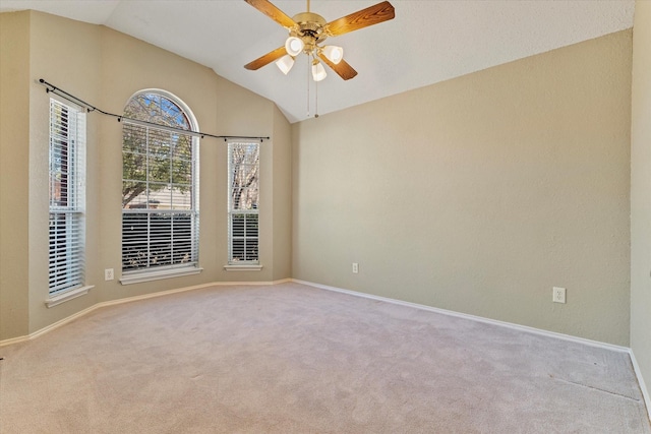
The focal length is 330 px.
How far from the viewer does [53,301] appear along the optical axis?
2.94 metres

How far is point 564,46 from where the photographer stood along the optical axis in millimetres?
2705

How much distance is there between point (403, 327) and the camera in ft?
9.82

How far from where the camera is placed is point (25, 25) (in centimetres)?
274

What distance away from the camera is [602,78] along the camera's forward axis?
2568 mm

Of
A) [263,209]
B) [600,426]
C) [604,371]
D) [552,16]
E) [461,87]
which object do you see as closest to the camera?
[600,426]

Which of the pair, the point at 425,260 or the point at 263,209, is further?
the point at 263,209

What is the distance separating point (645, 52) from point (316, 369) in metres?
2.89

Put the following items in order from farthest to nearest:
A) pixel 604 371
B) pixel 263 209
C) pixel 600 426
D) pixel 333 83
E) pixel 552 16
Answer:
pixel 263 209 > pixel 333 83 > pixel 552 16 > pixel 604 371 > pixel 600 426

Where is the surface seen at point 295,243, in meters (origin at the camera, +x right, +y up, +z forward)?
(-0.45, -0.40, 4.93)

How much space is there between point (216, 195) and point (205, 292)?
53.1 inches

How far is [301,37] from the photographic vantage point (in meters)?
2.19

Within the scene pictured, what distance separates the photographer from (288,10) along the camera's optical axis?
125 inches

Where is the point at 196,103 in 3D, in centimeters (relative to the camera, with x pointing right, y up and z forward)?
(-176, 156, 447)

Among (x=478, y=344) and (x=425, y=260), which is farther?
(x=425, y=260)

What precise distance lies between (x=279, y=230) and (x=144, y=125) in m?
2.19

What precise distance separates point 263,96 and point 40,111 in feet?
8.48

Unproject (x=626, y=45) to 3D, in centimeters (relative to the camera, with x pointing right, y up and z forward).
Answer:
(228, 130, 247)

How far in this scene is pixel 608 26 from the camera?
98.0 inches

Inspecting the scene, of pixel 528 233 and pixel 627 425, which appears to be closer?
pixel 627 425

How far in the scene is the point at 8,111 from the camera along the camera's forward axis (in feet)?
8.64

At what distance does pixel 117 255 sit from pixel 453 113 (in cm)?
406

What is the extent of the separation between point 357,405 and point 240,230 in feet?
11.2
